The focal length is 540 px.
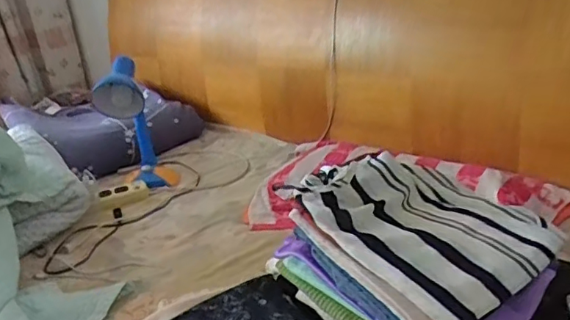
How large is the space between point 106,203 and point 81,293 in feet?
1.30

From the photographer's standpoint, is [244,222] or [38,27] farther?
[38,27]

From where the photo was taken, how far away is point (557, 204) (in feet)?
3.47

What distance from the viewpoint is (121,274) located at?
1.05 meters

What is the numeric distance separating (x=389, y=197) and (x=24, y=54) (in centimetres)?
213.7

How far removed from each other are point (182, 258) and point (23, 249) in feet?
1.27

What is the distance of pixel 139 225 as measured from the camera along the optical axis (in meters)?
1.25

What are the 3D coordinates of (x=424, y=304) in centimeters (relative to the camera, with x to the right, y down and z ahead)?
(17.4, 18.1, 68.3)

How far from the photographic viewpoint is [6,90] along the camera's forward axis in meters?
2.39

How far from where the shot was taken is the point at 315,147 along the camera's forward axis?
1435 mm

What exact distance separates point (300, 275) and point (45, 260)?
60.2 centimetres

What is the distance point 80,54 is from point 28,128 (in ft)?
3.73

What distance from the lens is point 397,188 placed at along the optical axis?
85.2 centimetres

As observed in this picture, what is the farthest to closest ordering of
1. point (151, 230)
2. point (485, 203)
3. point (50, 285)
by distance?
point (151, 230) > point (50, 285) > point (485, 203)

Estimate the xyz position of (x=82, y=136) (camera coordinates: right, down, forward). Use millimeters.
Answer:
(-589, -67, 1586)

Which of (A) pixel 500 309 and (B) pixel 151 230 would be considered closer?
(A) pixel 500 309

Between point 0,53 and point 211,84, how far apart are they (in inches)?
46.94

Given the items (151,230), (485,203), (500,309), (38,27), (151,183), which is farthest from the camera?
(38,27)

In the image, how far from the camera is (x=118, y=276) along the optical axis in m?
1.04

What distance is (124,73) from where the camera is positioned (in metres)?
1.34

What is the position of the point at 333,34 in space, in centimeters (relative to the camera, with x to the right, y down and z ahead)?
(11.9, -30.6, 132.9)

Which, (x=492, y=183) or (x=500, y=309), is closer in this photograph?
(x=500, y=309)

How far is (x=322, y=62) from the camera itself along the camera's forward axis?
1375 mm
